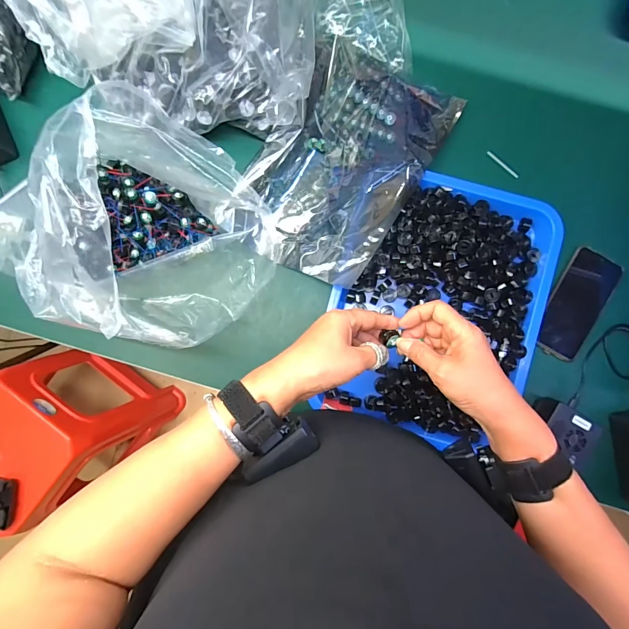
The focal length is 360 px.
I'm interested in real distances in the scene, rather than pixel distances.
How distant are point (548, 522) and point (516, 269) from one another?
13.78 inches

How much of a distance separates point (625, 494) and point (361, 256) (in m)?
0.53

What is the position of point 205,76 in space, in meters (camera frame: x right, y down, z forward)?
(-0.140, -0.308, 0.462)

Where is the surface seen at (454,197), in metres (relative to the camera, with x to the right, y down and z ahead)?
(0.206, -0.172, 0.525)

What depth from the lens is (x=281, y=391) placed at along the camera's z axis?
0.957 feet

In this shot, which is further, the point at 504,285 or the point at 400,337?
the point at 504,285

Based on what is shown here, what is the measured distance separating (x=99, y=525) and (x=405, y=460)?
0.23 meters

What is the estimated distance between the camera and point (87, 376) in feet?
4.47

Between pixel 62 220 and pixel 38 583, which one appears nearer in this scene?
pixel 38 583

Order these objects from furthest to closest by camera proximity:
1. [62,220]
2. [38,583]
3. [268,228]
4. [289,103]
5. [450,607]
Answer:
[268,228], [289,103], [62,220], [38,583], [450,607]

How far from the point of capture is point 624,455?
20.33 inches

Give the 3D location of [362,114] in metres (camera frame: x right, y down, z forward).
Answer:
(0.068, -0.283, 0.505)

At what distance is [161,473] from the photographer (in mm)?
262

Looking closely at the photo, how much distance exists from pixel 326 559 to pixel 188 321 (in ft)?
1.27

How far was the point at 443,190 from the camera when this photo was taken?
521mm

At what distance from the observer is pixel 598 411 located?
0.53m

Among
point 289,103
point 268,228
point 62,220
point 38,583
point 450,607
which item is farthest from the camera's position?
point 268,228

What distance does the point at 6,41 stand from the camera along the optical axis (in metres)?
0.51

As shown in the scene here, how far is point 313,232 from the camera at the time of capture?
20.86 inches

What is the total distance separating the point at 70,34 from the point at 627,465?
878 mm

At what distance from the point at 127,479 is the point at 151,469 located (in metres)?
0.02

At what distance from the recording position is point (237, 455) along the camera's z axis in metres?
0.28
